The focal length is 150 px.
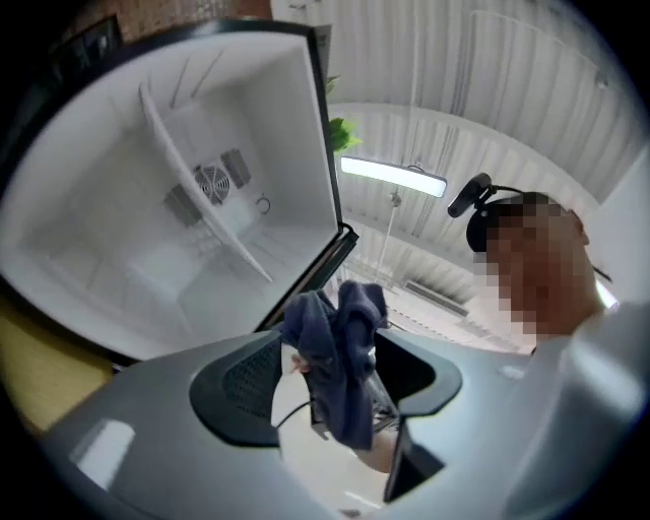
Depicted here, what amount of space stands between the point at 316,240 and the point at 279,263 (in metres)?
0.10

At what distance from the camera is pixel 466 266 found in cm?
184.7

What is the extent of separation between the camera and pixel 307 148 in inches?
9.47

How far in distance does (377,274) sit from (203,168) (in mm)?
3588

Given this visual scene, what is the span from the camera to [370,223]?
2.52 meters

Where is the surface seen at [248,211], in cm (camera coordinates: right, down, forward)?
(-21.0, -12.0, 37.0)

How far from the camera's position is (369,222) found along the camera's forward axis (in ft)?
8.34

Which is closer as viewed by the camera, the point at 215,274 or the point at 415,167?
the point at 215,274

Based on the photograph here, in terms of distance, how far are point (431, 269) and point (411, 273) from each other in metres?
0.46

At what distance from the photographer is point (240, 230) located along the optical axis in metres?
0.37

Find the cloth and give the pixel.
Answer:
[340,355]

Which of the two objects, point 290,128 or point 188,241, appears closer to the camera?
point 290,128

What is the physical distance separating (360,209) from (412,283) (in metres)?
1.84

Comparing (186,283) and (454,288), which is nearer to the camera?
(186,283)

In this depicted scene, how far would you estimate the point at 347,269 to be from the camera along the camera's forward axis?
13.286ft

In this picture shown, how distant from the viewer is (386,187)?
1.94 metres

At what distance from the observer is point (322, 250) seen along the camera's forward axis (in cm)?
35.7

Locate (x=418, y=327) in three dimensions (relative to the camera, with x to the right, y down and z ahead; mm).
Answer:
(2651, 2063, 3886)
